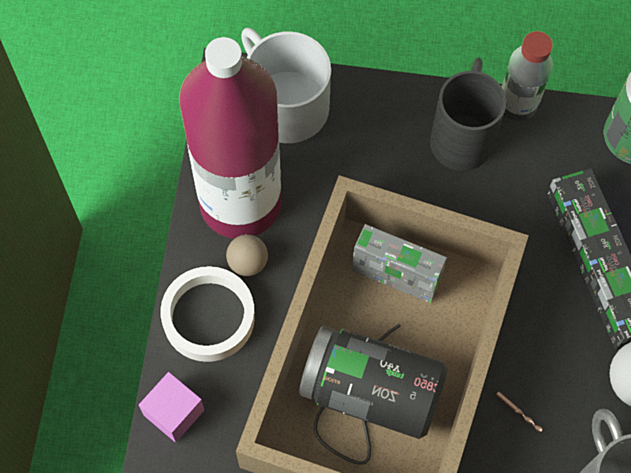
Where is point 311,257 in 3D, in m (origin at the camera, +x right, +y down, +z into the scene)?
(-0.004, 0.021, 1.225)

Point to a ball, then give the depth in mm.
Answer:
[247,255], 1261 mm

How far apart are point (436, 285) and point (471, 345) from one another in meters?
0.074

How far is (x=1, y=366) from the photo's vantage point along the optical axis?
5.407 ft

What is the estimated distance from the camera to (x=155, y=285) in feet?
6.496

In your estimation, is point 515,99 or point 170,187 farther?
point 170,187

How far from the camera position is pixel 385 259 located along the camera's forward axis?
1.229m

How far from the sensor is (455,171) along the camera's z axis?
52.93 inches

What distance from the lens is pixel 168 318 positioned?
4.112 feet

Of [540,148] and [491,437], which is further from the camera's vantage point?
[540,148]

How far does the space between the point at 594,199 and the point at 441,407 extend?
0.273 metres

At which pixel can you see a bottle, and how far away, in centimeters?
(528, 76), 128.2 centimeters

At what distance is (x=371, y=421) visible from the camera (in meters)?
1.193

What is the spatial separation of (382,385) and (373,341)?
0.050m

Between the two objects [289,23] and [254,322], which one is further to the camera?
[289,23]

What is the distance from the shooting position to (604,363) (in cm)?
126.5

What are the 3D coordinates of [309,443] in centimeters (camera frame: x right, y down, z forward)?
(-0.6, 20.6, 122.8)

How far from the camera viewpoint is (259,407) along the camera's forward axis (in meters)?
1.168

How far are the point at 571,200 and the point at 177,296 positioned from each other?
0.422m
